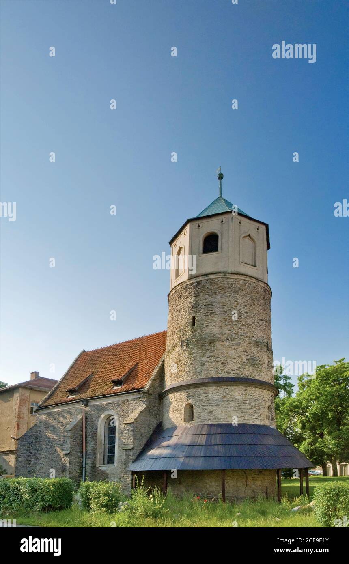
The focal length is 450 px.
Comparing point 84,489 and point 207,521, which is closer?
point 207,521

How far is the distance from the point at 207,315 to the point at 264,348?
3052mm

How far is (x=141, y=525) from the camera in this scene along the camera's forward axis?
42.8ft

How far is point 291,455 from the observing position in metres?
18.3

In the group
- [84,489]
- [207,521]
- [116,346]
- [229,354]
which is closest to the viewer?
[207,521]

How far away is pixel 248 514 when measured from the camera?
1505 cm

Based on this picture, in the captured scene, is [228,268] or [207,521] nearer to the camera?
[207,521]

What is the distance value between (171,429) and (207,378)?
2876 millimetres

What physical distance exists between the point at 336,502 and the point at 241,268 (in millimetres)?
11883

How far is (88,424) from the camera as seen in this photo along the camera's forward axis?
79.4 feet

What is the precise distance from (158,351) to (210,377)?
5825mm

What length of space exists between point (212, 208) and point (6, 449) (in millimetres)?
23419

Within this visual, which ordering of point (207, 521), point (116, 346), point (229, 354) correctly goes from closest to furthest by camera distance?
1. point (207, 521)
2. point (229, 354)
3. point (116, 346)

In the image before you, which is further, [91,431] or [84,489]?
[91,431]

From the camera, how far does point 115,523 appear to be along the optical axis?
13109mm

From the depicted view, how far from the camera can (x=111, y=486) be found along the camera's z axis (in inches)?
638

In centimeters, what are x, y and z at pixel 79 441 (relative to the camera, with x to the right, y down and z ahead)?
(-500, 836, 2384)

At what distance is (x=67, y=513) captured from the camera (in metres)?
15.7

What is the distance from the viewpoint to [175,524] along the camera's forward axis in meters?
13.2

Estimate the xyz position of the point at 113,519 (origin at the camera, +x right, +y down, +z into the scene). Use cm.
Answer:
(-187, 729, 1391)

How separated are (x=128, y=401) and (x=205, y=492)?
247 inches

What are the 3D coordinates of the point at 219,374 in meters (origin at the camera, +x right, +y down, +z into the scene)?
(1.97, 4.01, 19.73)

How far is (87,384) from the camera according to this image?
2678 cm
